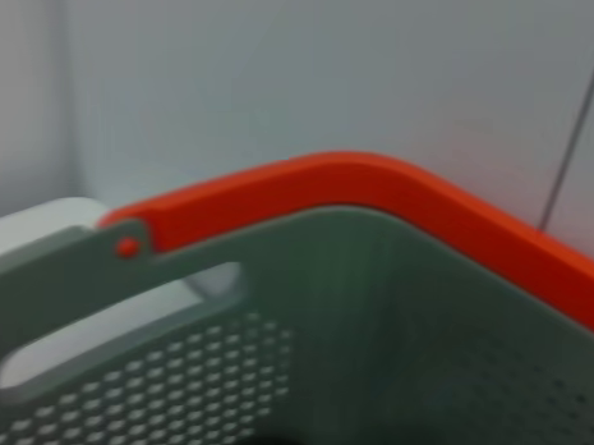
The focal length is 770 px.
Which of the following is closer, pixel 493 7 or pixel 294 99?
pixel 493 7

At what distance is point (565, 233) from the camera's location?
32.0 cm

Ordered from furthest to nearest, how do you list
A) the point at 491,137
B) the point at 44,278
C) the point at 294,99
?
the point at 294,99
the point at 491,137
the point at 44,278

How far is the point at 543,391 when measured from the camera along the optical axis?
330 millimetres

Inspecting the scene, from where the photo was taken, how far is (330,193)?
352mm

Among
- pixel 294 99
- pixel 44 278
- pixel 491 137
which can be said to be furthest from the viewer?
pixel 294 99

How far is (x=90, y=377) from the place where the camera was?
0.32m

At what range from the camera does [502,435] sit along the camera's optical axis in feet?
1.17

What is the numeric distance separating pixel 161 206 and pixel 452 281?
0.13 meters

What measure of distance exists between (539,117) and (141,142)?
0.33 m

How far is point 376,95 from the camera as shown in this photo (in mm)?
373

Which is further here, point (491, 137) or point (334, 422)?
point (334, 422)

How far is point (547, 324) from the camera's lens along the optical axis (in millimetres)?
316

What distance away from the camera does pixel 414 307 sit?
0.37 meters

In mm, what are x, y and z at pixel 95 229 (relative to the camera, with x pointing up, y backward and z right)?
(-3, -293, -76)

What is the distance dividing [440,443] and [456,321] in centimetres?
7.6

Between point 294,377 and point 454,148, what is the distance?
14.9cm

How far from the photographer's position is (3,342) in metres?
0.28

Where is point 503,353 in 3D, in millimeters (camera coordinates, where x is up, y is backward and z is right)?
(-57, -338, 90)

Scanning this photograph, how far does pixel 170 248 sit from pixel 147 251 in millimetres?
11

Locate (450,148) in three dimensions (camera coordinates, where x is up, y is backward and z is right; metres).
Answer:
(0.033, -0.350, 0.069)

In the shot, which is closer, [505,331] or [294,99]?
[505,331]

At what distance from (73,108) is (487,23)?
0.41m
